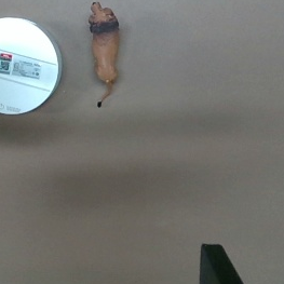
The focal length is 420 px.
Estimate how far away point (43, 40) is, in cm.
49.9
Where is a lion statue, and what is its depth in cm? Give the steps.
Position in the image: (105, 48)
Edges: (92, 55), (117, 52)
Size in pixels = √((117 - 92)² + (55 - 52)²) = 25 px
Actual size ≈ 3.0 cm
Depth = focal length × actual size / size in pixels = 420 × 3.0 / 25 = 50.4 cm
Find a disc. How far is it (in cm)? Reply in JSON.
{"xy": [14, 65], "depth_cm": 51.0}
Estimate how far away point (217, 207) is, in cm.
55.6
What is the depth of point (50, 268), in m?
0.577
